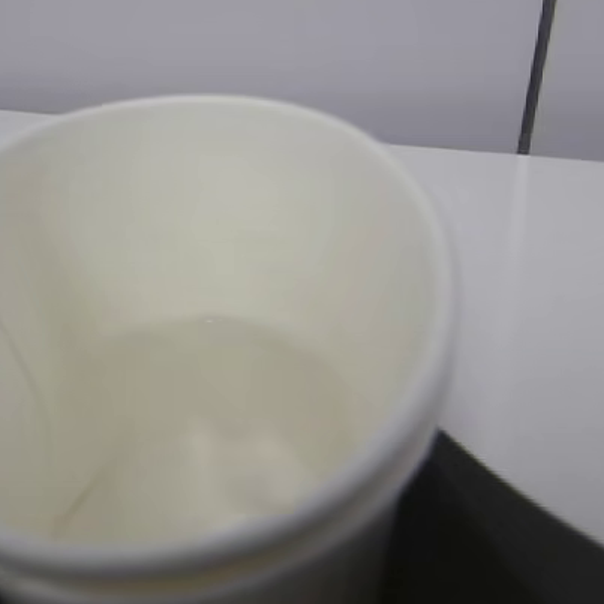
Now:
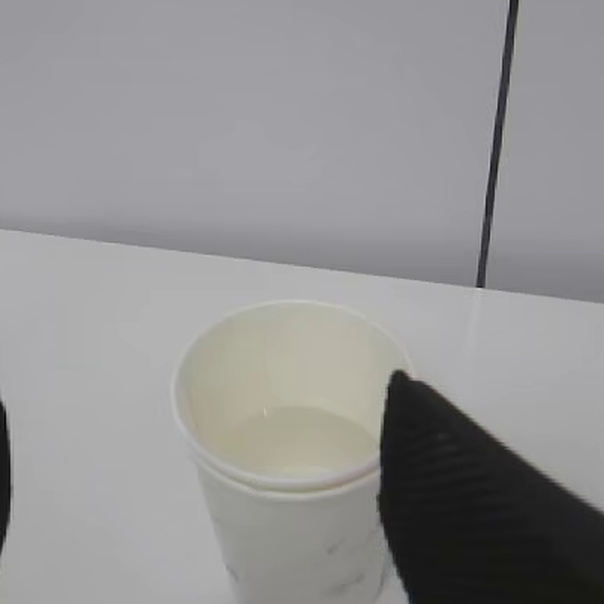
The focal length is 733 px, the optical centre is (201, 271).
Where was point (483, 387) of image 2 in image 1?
[538, 299]
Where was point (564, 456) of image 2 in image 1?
out of view
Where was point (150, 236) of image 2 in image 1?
[53, 99]
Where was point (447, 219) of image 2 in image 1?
[477, 50]
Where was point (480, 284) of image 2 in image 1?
[521, 152]
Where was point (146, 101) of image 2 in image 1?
out of view
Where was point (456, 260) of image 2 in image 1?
[487, 116]
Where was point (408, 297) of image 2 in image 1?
[415, 170]
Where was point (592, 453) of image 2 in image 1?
out of view
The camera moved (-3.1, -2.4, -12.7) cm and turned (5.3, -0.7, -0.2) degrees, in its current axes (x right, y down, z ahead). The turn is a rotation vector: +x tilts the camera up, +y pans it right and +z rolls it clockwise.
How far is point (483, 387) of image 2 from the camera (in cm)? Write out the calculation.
Same point in image 1: (538, 299)
Lens distortion: small
Without the rotation = (538, 299) rotated by (-5.3, 0.7, 0.2) degrees = (551, 369)
Parallax in x = 551 - 483 = 68 px
Pixels from centre = 551 - 201 = 350 px
Depth = (focal length * move right - pixels from centre * move ahead) / parallax = (733 * (-3.1) - 350 * (-12.7)) / 68 = (-2272.3 - (-4445)) / 68 = 2172.7 / 68 = 32.0 cm
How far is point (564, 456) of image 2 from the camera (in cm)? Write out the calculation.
Same point in image 1: out of view, so can't triangulate
Depth by eye ≈ 28.6 cm
